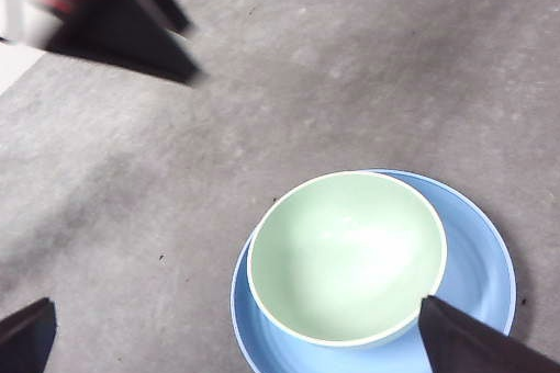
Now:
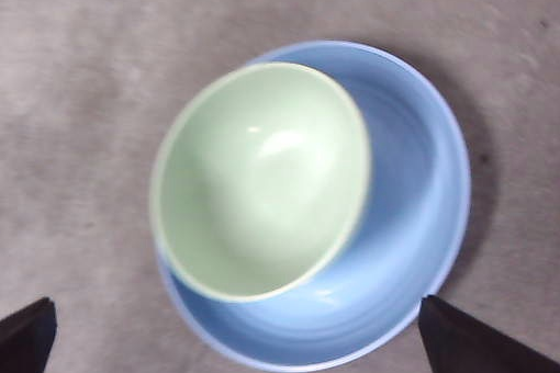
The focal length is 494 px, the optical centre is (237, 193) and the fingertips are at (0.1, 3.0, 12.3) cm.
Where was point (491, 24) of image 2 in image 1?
[546, 204]
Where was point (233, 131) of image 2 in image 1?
[323, 216]
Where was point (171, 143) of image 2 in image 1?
[275, 207]
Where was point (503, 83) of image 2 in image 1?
[549, 250]
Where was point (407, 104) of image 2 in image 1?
[471, 241]
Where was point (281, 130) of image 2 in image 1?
[365, 228]
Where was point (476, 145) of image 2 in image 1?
[519, 288]
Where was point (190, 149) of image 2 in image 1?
[285, 219]
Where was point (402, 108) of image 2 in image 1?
[466, 242]
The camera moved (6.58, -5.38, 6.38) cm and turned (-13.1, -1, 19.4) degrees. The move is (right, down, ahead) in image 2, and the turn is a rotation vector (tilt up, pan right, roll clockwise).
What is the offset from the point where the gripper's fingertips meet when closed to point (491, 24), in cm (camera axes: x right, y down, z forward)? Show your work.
In image 1: (546, 204)
Lens distortion: small
Corrected for the turn = (546, 204) rotated by (13.1, 1, -19.4) degrees = (538, -21)
Disparity in x = 538 - 491 = 47 px
Pixels from centre = 538 - 237 = 301 px
Depth = (focal length * move right - pixels from centre * move ahead) / disparity = (494 * 6.58 - 301 * 6.38) / 47 = (3250.52 - 1920.38) / 47 = 1330.14 / 47 = 28.3 cm
Right of the camera ≈ 14.4 cm
Down from the camera ≈ -9.6 cm
Offset = (right, down, depth) - fingertips = (14.4, -9.6, 28.3) - (0.1, 3.0, 12.3) = (14.3, -12.6, 16.0) cm
Between the fingers? no
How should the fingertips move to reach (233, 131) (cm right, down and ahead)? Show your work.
In image 1: (323, 216)
Lens distortion: small
Corrected for the turn = (323, 216) rotated by (13.1, 1, -19.4) degrees = (317, 72)
Disparity in x = 317 - 233 = 84 px
Pixels from centre = 317 - 237 = 80 px
Depth = (focal length * move right - pixels from centre * move ahead) / disparity = (494 * 6.58 - 80 * 6.38) / 84 = (3250.52 - 510.4) / 84 = 2740.12 / 84 = 32.6 cm
Right of the camera = (x - centre x) * depth / focal length = (233 - 237) * 32.6 / 494 = -0.3 cm
Down from the camera = (y - centre y) * depth / focal length = (131 - 193) * 32.6 / 494 = -4.1 cm
Offset = (right, down, depth) - fingertips = (-0.3, -4.1, 32.6) - (0.1, 3.0, 12.3) = (-0.4, -7.1, 20.3) cm
Between the fingers? no
